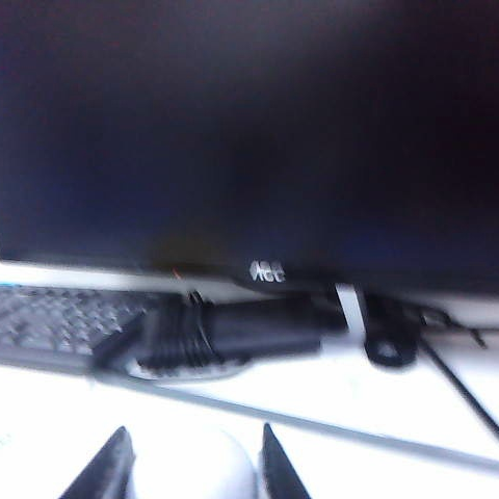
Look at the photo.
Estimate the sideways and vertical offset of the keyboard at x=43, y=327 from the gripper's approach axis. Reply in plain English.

The alignment correction needed for the keyboard at x=43, y=327 in the gripper frame is 17.2 centimeters to the left and 19.7 centimeters down.

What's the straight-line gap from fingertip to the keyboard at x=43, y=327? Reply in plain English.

The straight-line distance between the gripper tips and the keyboard at x=43, y=327 is 36.5 centimeters.

